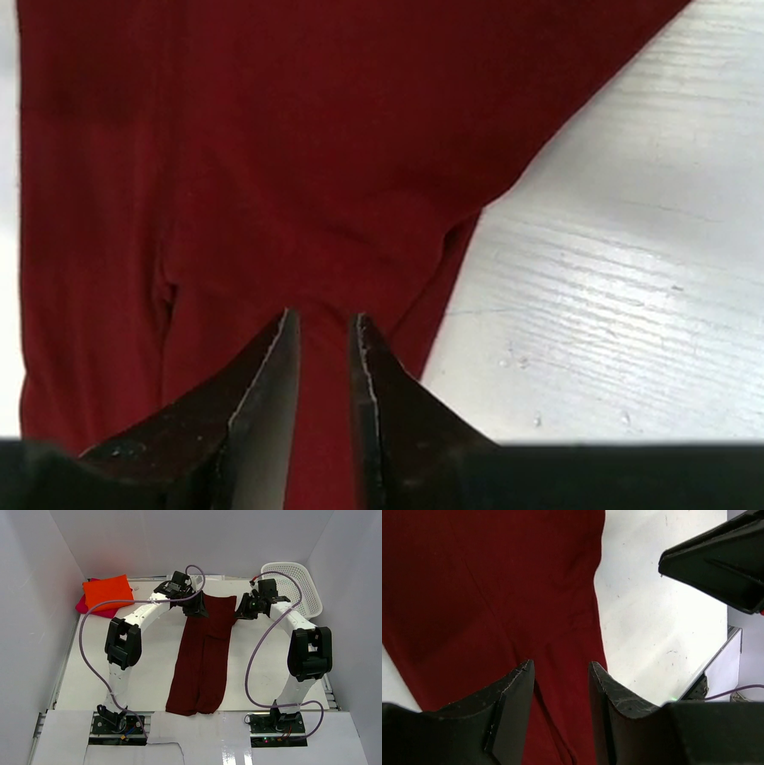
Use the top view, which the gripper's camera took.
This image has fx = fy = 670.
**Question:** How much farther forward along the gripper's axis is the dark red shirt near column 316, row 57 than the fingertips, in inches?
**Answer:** 4.7 in

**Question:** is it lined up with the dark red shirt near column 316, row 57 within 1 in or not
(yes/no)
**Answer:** yes

